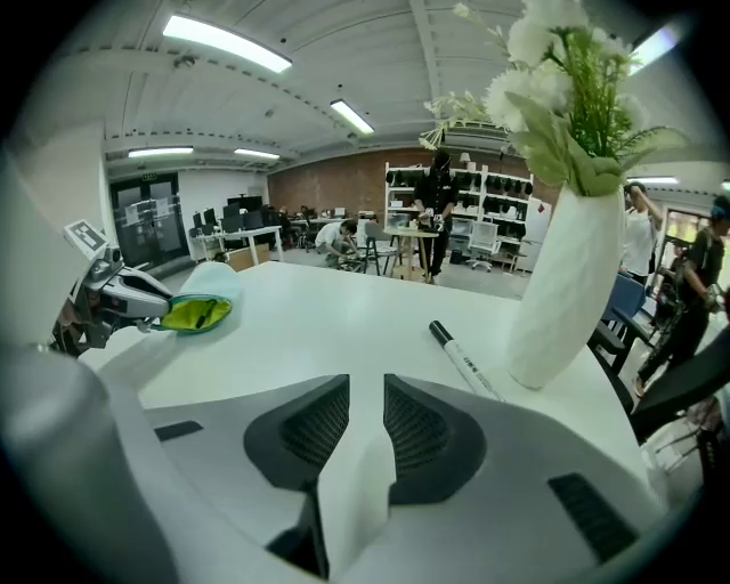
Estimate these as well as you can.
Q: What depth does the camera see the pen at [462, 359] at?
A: Approx. 0.160 meters.
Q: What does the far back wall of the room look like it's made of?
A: It looks like reddish-brown brick.
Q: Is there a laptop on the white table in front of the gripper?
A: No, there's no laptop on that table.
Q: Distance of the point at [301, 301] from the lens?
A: Approx. 0.300 meters.
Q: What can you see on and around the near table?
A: A marker, a white vase of flowers, a green-yellow pouch-like item held by another gripper, and some chairs and people in the background.
